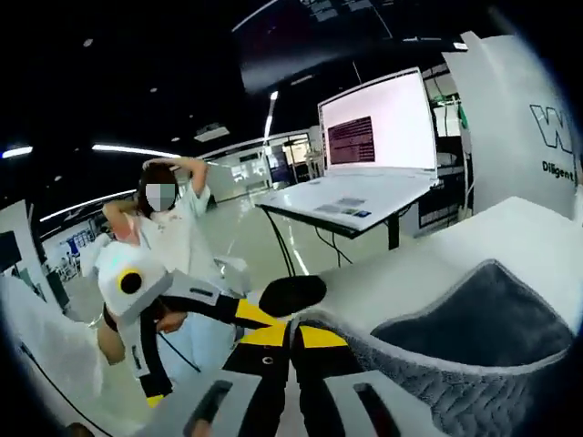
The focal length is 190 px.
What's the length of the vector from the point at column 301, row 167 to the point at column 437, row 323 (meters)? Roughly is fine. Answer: Around 5.47 m.
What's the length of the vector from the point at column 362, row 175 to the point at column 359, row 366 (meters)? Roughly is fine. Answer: Around 0.45 m.
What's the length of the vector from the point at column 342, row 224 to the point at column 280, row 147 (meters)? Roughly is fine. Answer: Around 5.40 m.
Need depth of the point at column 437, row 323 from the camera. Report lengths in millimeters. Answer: 167 mm from the camera.
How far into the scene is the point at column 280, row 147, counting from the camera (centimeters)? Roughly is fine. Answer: 501 cm or so.
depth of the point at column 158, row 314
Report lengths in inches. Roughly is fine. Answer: About 6 in.
